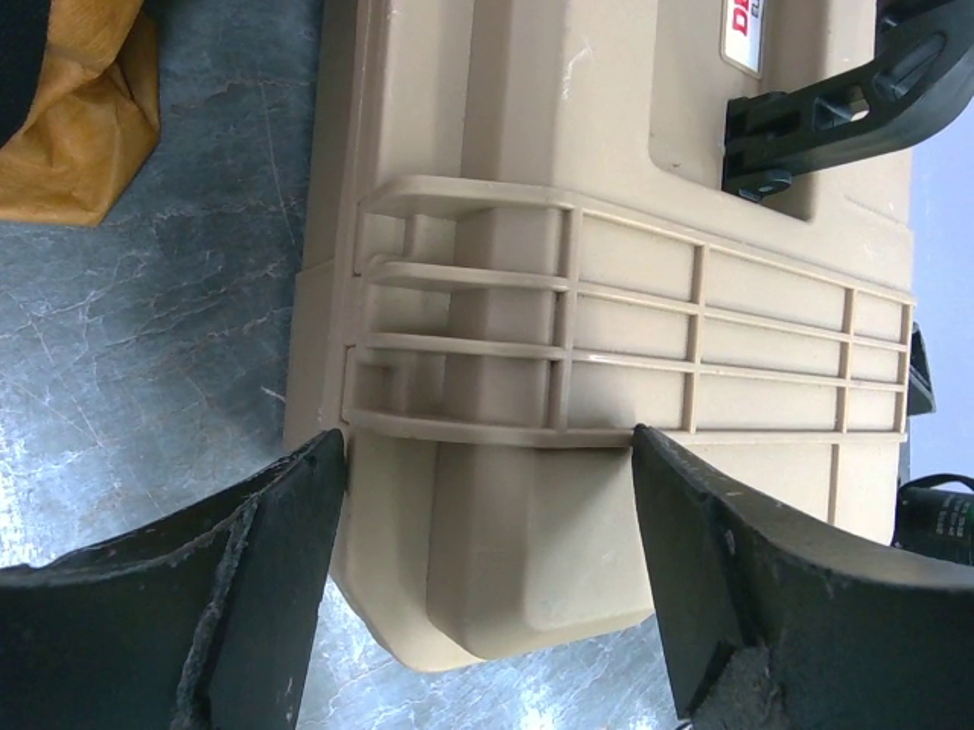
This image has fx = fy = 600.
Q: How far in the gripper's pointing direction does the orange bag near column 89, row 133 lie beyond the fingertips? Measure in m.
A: Approx. 0.16 m
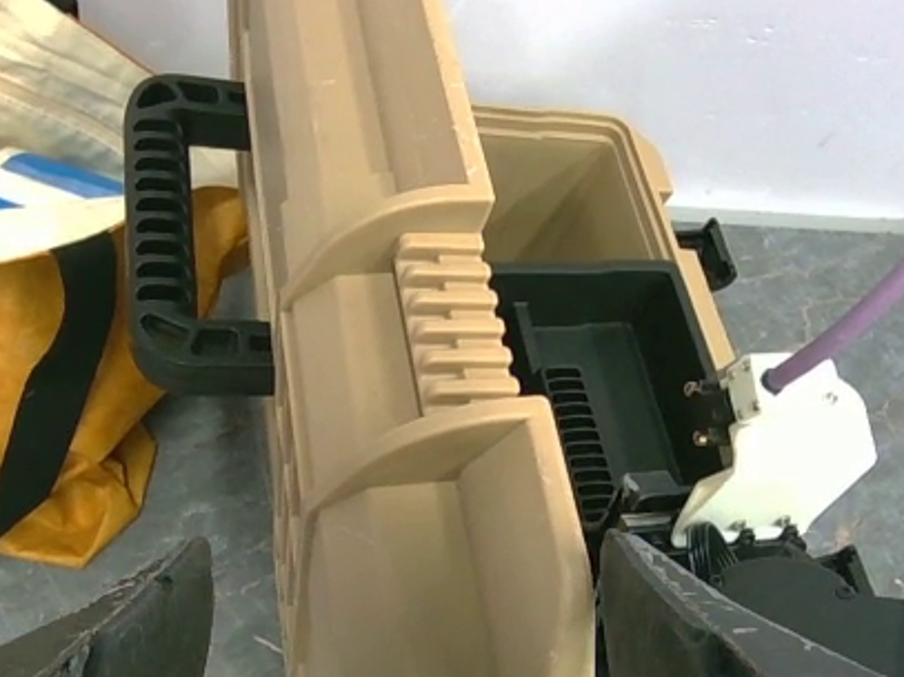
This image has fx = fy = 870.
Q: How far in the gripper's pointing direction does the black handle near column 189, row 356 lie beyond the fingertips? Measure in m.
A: Approx. 0.13 m
